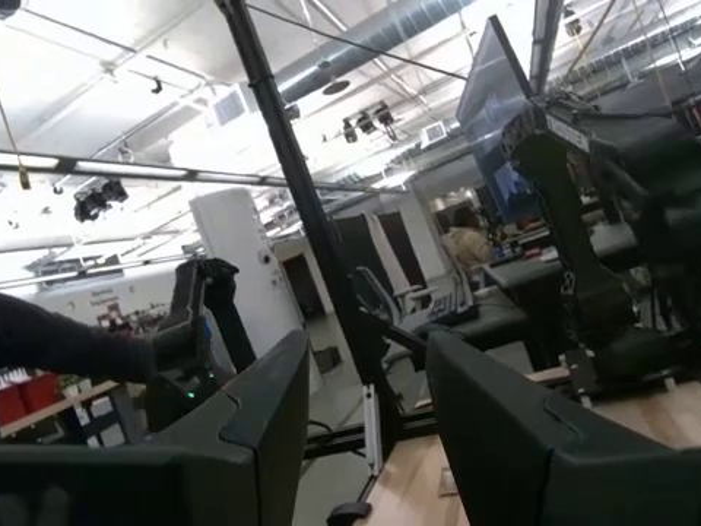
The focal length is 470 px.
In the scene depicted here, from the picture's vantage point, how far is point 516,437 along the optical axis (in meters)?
0.068

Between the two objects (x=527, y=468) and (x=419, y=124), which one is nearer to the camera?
(x=527, y=468)

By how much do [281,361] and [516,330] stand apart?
111.0 cm

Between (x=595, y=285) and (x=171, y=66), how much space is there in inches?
142.16

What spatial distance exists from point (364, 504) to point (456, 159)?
15.446 ft

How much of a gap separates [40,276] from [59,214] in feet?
2.067

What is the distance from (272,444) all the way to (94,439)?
3.852 metres

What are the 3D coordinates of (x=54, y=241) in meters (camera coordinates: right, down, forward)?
(-2.862, -0.204, 4.409)

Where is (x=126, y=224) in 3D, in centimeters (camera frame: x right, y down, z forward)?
(-228.4, -39.3, 469.8)

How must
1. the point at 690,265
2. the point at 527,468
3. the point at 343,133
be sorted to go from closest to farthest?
the point at 527,468
the point at 690,265
the point at 343,133

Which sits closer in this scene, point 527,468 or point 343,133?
point 527,468

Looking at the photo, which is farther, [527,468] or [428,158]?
[428,158]

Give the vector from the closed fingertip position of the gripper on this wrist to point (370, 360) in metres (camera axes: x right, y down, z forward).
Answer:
(0.028, 0.147, 0.707)

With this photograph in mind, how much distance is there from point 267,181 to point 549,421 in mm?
4856

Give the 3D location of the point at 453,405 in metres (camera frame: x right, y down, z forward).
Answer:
(0.019, 0.027, 0.091)

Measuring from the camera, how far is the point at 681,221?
0.413 m

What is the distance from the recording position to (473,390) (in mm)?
82

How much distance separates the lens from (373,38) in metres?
3.530

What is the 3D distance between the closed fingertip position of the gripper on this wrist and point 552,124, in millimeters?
566

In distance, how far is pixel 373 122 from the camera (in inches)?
200.53

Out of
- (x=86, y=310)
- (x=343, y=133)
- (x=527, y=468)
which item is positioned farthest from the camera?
(x=343, y=133)

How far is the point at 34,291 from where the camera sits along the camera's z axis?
432.4 cm

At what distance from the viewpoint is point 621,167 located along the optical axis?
0.439m

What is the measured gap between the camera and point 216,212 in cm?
422.6

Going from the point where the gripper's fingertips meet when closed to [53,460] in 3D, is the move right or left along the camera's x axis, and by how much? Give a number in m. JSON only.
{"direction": "left", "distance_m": 0.027}

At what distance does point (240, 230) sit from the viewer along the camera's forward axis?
4.277 meters

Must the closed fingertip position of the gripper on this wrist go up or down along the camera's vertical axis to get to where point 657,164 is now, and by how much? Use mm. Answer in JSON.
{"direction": "up", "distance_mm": 105}
